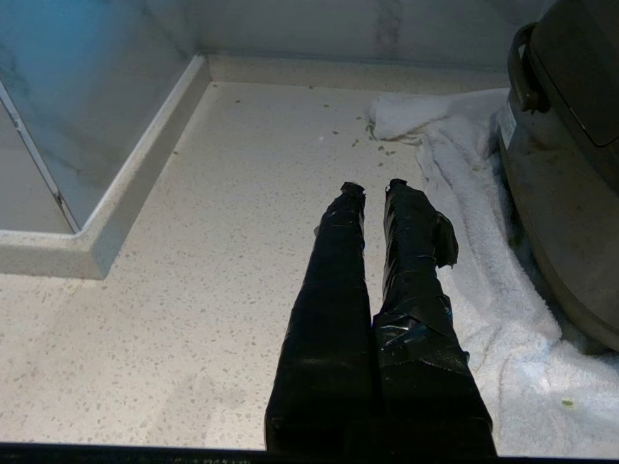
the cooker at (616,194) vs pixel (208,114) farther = pixel (208,114)
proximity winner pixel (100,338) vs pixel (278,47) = pixel (100,338)
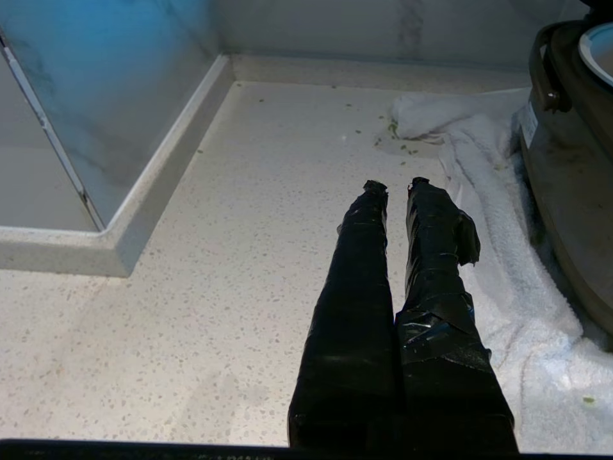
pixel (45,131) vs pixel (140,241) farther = pixel (140,241)
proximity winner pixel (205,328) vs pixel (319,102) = pixel (205,328)
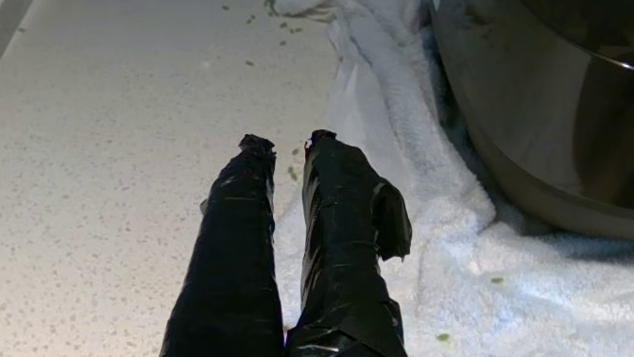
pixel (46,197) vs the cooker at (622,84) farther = pixel (46,197)
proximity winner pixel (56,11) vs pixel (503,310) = pixel (503,310)
